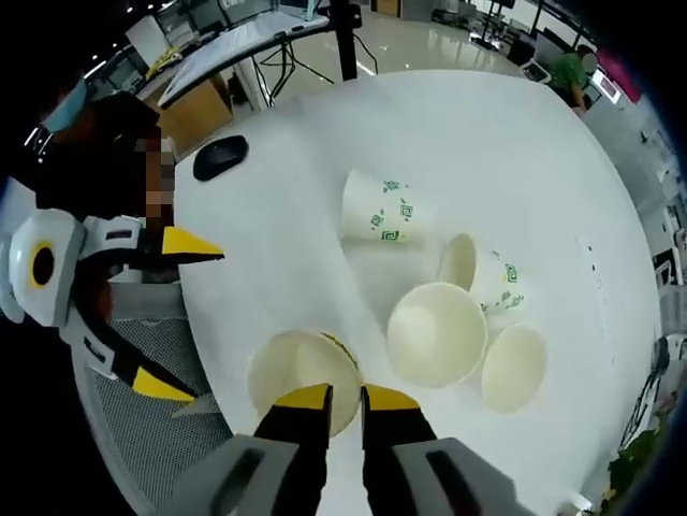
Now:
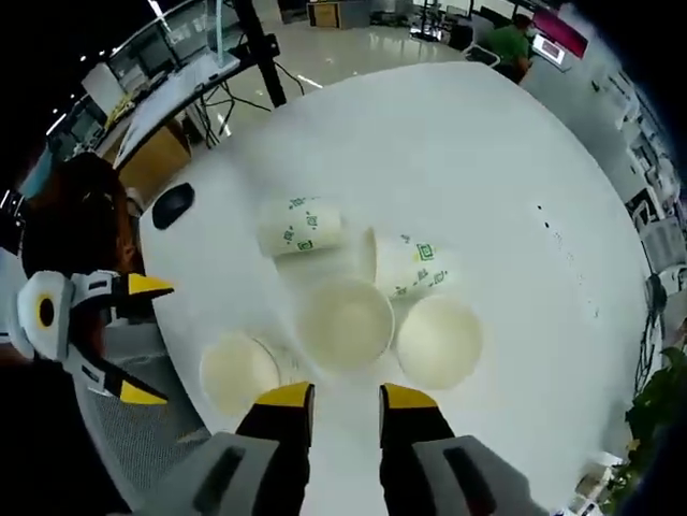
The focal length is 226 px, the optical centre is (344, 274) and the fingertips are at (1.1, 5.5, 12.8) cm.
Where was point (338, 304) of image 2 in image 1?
[431, 313]
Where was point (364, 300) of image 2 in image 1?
[460, 314]
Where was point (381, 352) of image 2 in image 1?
[468, 371]
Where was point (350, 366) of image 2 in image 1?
[435, 381]
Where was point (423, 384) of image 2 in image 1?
[492, 407]
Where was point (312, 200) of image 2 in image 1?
[406, 188]
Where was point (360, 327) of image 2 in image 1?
[451, 341]
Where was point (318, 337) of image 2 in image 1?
[404, 344]
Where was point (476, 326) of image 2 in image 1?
[542, 357]
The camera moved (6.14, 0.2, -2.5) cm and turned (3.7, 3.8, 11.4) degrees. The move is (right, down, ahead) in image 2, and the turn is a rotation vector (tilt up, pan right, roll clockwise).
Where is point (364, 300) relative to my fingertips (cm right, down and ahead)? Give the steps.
Same point in image 1: (460, 314)
Lens distortion: too large to triangulate
Depth ≈ 16.8 cm
Right of the camera = (x - centre x) · depth / focal length = (364 - 344) · 16.8 / 226 = 1.5 cm
Down from the camera = (y - centre y) · depth / focal length = (300 - 274) · 16.8 / 226 = 1.9 cm
From the fingertips = (right, down, depth) - fingertips = (1.5, 1.9, 16.8) - (1.1, 5.5, 12.8) = (0.4, -3.6, 4.0) cm
Between the fingers? no
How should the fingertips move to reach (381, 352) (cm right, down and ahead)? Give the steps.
Same point in image 1: (468, 371)
Lens distortion: too large to triangulate
Depth ≈ 15.5 cm
Right of the camera ≈ 2.7 cm
Down from the camera ≈ 5.6 cm
From the fingertips = (right, down, depth) - fingertips = (2.7, 5.6, 15.5) - (1.1, 5.5, 12.8) = (1.6, 0.1, 2.7) cm
Between the fingers? no
